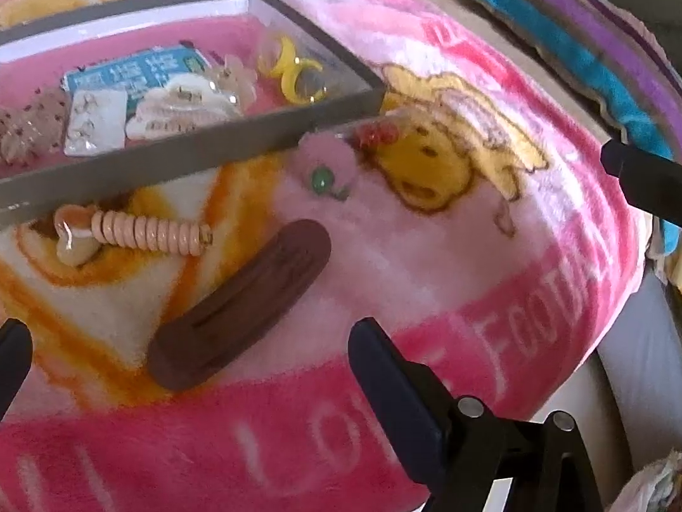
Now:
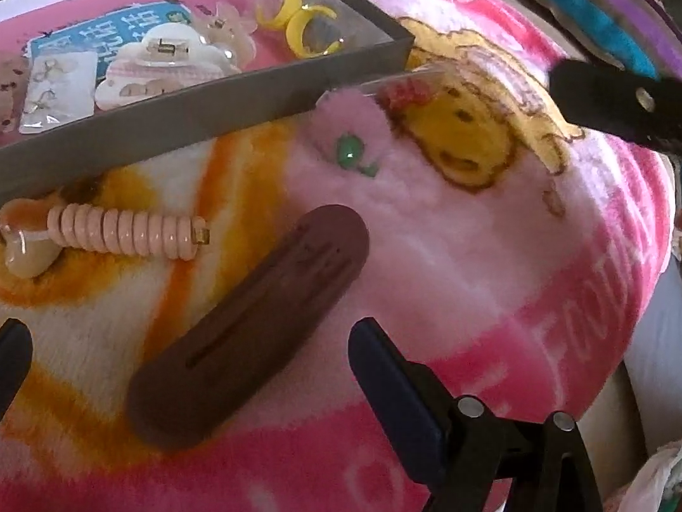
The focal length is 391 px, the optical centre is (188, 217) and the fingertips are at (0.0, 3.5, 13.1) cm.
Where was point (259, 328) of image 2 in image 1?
[246, 306]
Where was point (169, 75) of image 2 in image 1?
[185, 116]
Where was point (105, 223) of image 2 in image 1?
[136, 226]
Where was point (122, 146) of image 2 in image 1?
[146, 170]
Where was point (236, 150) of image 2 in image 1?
[235, 177]
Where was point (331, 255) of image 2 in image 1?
[302, 256]
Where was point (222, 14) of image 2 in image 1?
[229, 66]
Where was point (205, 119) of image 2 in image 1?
[212, 152]
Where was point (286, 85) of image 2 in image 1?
[277, 128]
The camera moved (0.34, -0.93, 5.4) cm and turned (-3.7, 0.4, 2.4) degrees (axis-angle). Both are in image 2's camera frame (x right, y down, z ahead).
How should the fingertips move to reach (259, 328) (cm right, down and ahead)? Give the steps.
Same point in image 1: (246, 306)
Lens distortion: small
Without the rotation = (246, 306) rotated by (3.7, -0.4, -2.4) degrees = (246, 277)
Shift in y = 277 - 328 = -51 px
Pixels from centre = 277 - 217 = 60 px
Depth = (focal length · move down - pixels from centre · move ahead) / shift = (391 · (-0.93) - 60 · 5.4) / (-51) = (-363.63 - 324) / (-51) = -687.63 / (-51) = 13.5 cm
Right of the camera ≈ 2.6 cm
Down from the camera ≈ 4.0 cm
Offset = (right, down, depth) - fingertips = (2.6, 4.0, 13.5) - (0.0, 3.5, 13.1) = (2.6, 0.5, 0.4) cm
Would closing now pinch that exact spot? maybe
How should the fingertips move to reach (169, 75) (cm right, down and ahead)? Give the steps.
Same point in image 1: (185, 116)
Lens distortion: too large to triangulate
Depth by eye ≈ 18.0 cm
Right of the camera ≈ -0.9 cm
Down from the camera ≈ -6.8 cm
Offset = (right, down, depth) - fingertips = (-0.9, -6.8, 18.0) - (0.0, 3.5, 13.1) = (-0.9, -10.3, 4.9) cm
Would closing now pinch that exact spot? no
